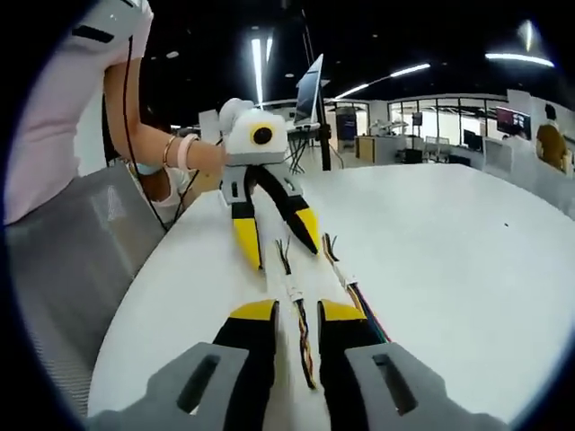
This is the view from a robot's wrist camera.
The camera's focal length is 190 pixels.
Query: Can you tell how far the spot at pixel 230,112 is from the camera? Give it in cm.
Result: 19.3cm.
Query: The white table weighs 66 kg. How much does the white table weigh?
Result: The white table weighs 66 kg.
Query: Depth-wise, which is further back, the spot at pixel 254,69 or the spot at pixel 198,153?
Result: The spot at pixel 254,69.
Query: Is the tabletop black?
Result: No, the tabletop is white.
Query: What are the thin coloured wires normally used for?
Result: Carrying electrical power or signals
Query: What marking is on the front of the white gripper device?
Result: It has a black circle with a yellow centre on its front.
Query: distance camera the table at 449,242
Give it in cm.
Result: 18.6cm.
